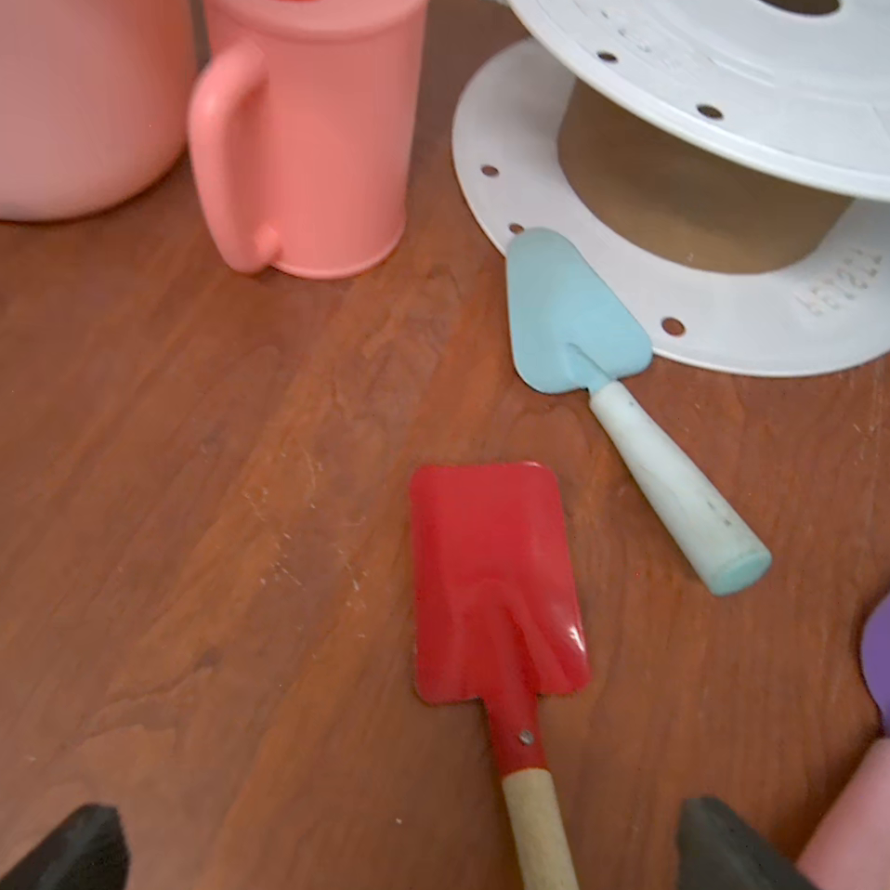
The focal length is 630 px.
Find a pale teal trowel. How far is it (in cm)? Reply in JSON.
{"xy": [577, 333], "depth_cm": 31.4}
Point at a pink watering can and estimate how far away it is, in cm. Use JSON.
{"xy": [305, 96], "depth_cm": 24.9}
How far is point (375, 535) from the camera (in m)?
0.27
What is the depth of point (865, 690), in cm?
25.4
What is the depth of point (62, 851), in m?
0.08
